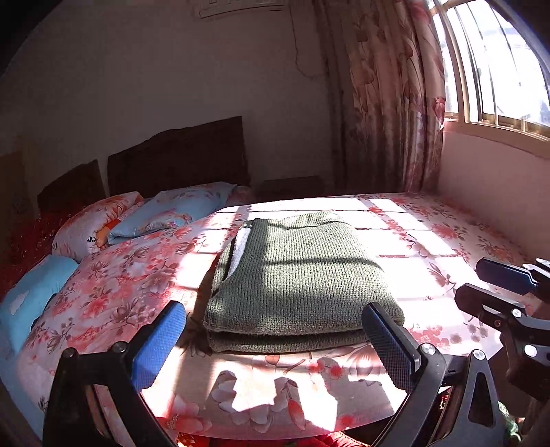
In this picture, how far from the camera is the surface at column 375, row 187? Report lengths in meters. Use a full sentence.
In this image, the depth of the surface at column 375, row 187 is roughly 1.088 m.

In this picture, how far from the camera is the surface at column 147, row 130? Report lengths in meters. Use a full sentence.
In this image, the depth of the surface at column 147, row 130 is roughly 1.599 m.

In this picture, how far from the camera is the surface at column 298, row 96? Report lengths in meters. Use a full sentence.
In this image, the depth of the surface at column 298, row 96 is roughly 1.508 m.

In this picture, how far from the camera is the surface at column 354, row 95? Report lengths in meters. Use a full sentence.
In this image, the depth of the surface at column 354, row 95 is roughly 1.014 m.

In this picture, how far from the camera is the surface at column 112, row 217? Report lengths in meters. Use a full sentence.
In this image, the depth of the surface at column 112, row 217 is roughly 0.997 m.

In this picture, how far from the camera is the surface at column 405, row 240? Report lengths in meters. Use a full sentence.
In this image, the depth of the surface at column 405, row 240 is roughly 0.378 m.

